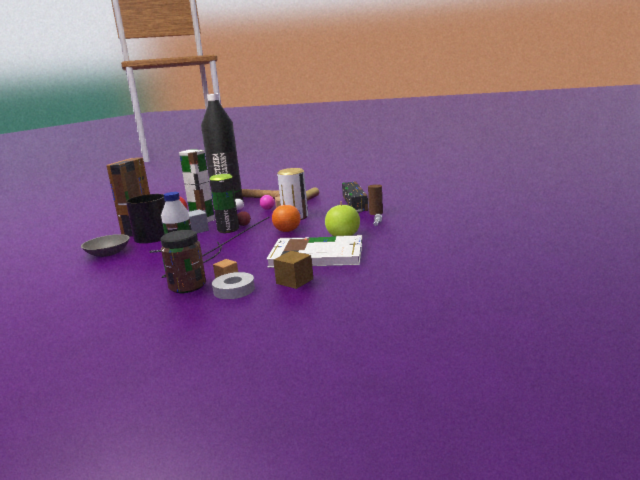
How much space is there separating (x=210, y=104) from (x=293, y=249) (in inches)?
23.31

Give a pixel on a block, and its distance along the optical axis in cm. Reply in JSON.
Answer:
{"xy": [225, 267], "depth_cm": 90.5}

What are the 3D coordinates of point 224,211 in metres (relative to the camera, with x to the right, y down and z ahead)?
(-0.224, -0.067, 1.184)

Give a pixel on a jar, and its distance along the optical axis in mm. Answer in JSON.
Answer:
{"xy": [183, 261], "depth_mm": 860}

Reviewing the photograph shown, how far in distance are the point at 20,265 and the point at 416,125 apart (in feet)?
7.61

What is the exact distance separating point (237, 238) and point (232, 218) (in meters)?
0.06

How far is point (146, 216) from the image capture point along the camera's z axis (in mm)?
1161

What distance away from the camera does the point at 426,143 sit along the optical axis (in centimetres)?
226.7

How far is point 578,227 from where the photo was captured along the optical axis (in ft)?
3.42

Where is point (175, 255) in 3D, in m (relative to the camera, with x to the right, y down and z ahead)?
(-0.244, 0.026, 0.855)

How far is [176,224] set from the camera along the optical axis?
1.02 meters

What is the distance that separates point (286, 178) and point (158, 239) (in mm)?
334

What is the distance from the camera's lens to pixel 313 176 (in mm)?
1768

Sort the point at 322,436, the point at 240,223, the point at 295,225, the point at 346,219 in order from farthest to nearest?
the point at 240,223 → the point at 295,225 → the point at 346,219 → the point at 322,436

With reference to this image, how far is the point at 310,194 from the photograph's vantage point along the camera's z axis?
1.44 m

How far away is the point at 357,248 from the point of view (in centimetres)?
97.8

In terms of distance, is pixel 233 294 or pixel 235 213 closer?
pixel 233 294

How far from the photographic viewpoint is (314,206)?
137.6cm

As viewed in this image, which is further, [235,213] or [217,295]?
[235,213]
